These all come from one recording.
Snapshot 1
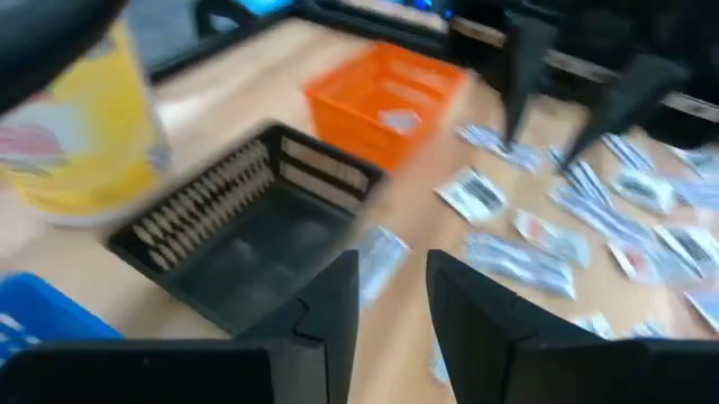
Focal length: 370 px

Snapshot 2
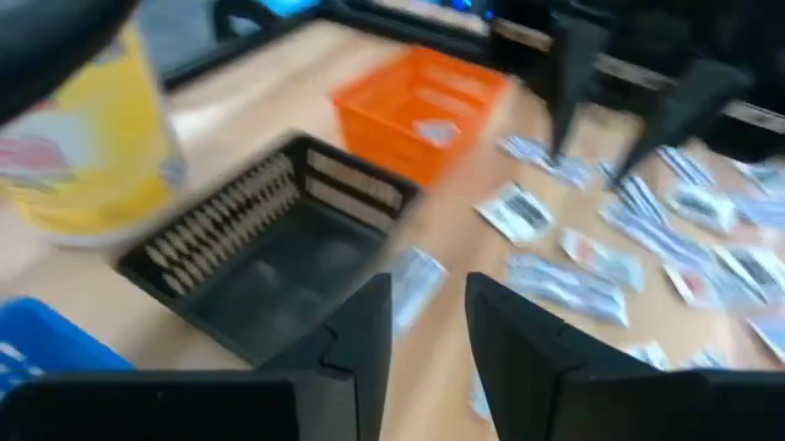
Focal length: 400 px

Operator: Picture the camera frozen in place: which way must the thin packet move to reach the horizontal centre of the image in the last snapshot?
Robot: Left.
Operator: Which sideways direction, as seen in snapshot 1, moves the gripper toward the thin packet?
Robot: Right.
